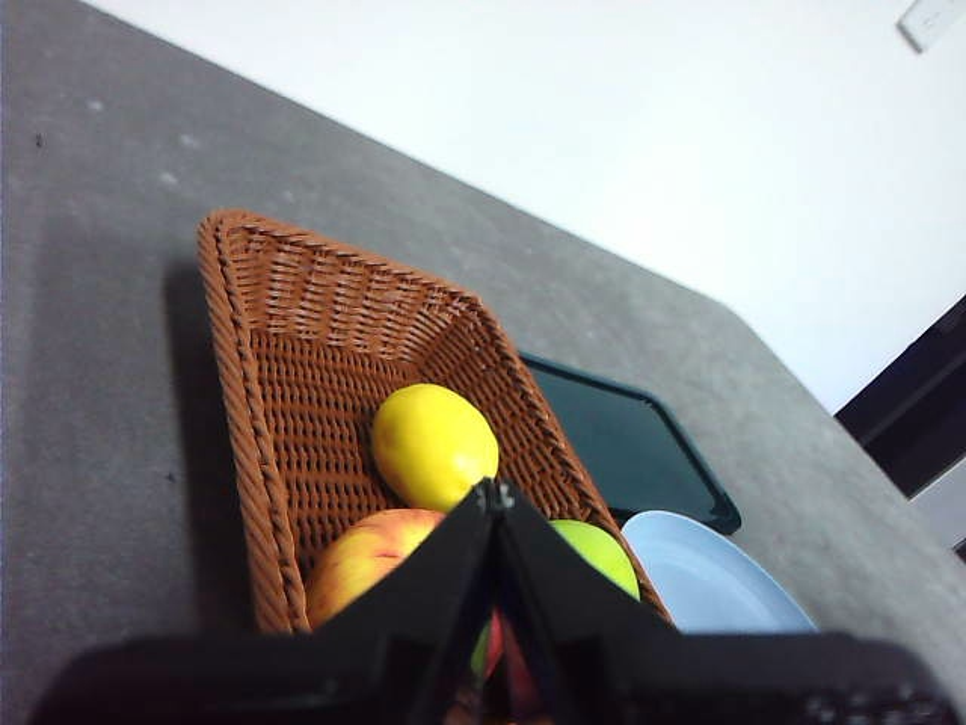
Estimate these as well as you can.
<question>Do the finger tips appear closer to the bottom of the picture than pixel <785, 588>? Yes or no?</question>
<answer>No.</answer>
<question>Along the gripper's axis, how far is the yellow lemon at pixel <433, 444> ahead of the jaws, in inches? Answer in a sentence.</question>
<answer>The approach depth from the fingertips to the yellow lemon at pixel <433, 444> is about 6.9 in.</answer>
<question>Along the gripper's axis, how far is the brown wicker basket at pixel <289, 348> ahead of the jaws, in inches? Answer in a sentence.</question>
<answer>The approach depth from the fingertips to the brown wicker basket at pixel <289, 348> is about 10.1 in.</answer>
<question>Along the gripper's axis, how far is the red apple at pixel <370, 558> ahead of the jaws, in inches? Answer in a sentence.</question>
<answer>The approach depth from the fingertips to the red apple at pixel <370, 558> is about 3.0 in.</answer>
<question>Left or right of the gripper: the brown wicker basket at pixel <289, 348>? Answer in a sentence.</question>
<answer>Relative to the gripper, the brown wicker basket at pixel <289, 348> is on the left.</answer>
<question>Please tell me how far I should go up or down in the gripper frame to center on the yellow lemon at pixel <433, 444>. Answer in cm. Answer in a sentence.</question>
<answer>The up/down offset of the yellow lemon at pixel <433, 444> from the tool axis, in the tool frame, is 7.8 cm down.</answer>
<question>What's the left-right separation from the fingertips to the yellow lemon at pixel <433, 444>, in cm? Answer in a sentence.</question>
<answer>Measured left/right from the fingertips, the yellow lemon at pixel <433, 444> sits 2.9 cm to the left.</answer>
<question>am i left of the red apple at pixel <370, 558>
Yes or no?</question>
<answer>No</answer>
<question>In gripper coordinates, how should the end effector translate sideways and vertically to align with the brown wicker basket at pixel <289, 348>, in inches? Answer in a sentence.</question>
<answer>The in-plane displacement from the gripper axis to the brown wicker basket at pixel <289, 348> amounts to 4.6 in to the left and 2.3 in down.</answer>
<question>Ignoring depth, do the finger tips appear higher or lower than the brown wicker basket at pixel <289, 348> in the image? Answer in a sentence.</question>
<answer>The finger tips are lower in the image.</answer>
